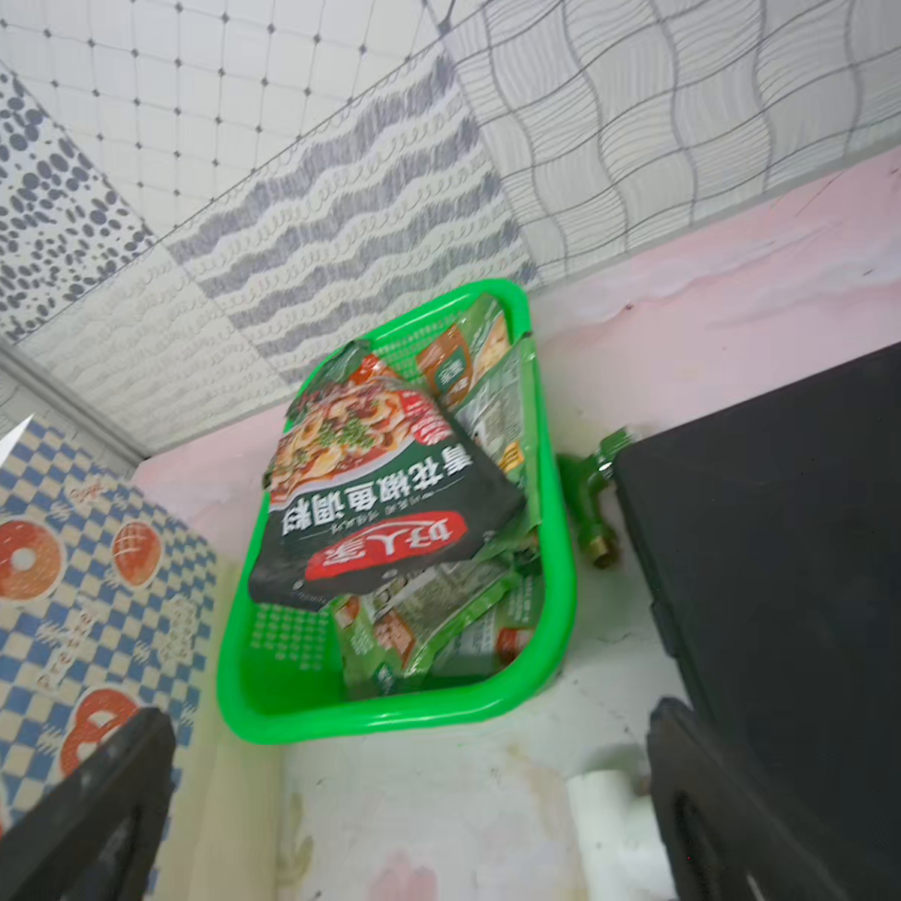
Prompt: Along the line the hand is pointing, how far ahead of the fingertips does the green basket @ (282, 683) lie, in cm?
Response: It's 20.7 centimeters.

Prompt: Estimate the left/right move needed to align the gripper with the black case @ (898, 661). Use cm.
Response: Roughly 20.5 centimeters to the right.

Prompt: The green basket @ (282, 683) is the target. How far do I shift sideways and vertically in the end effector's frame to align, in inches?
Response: Move 3.7 inches to the left and 9.5 inches down.

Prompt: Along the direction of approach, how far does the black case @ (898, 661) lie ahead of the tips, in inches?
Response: About 3.5 inches, forward only.

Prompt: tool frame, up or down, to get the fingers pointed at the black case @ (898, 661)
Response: In gripper coordinates, pointing straight at the black case @ (898, 661) requires the gripper to move down.

